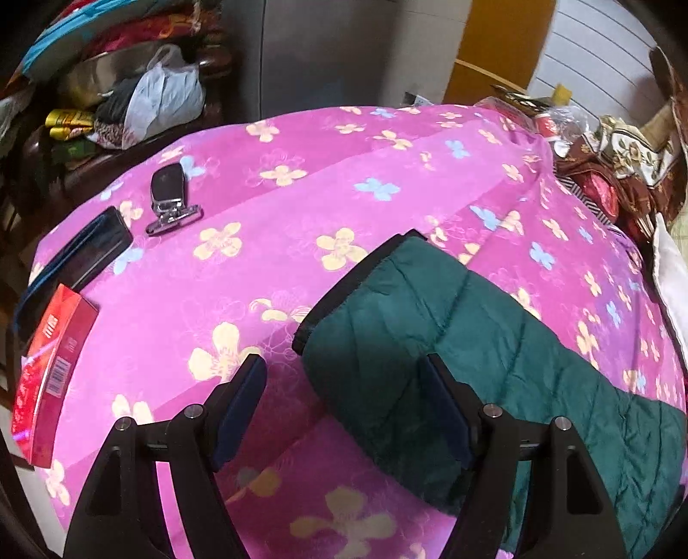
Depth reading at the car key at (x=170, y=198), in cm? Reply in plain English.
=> From the lens, the car key at (x=170, y=198) is about 17.8 centimetres away.
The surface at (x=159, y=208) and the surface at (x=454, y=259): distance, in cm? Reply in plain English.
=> A straight line from the surface at (x=159, y=208) to the surface at (x=454, y=259) would be 23.3 centimetres long.
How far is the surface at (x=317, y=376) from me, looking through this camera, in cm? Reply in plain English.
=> The surface at (x=317, y=376) has a depth from the camera of 11.9 centimetres.
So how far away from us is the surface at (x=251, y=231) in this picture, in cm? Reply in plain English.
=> The surface at (x=251, y=231) is at a depth of 18.5 centimetres.
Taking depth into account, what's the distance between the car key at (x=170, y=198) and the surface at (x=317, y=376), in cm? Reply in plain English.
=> The real-world distance between the car key at (x=170, y=198) and the surface at (x=317, y=376) is approximately 18.7 centimetres.
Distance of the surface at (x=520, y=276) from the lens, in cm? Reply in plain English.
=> From the viewpoint of this photo, the surface at (x=520, y=276) is 19.7 centimetres away.
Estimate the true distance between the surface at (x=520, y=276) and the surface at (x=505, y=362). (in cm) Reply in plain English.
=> As the crow flies, the surface at (x=520, y=276) to the surface at (x=505, y=362) is 11.0 centimetres.
